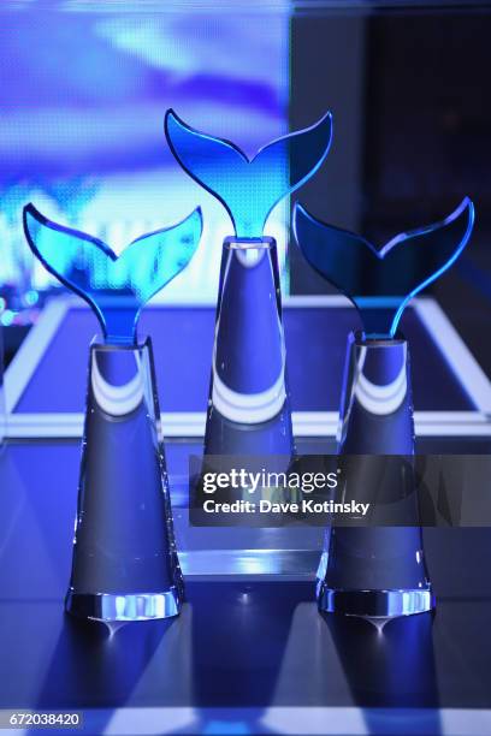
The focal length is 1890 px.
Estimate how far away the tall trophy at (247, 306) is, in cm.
133.0
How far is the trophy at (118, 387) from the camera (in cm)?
130.2
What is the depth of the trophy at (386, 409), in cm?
130.7
